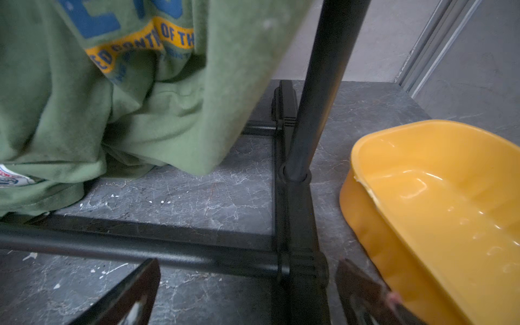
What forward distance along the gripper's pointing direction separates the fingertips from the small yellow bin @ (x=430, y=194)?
around 11.0 centimetres
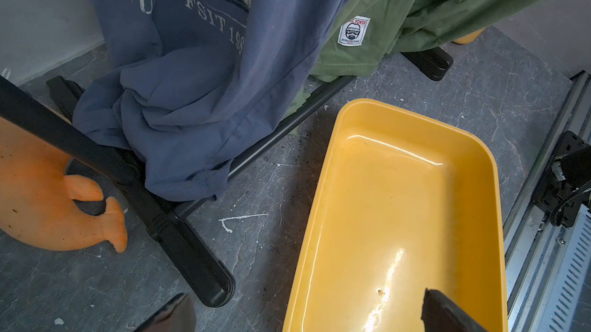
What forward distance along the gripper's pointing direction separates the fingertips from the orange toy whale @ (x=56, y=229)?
around 14.9 centimetres
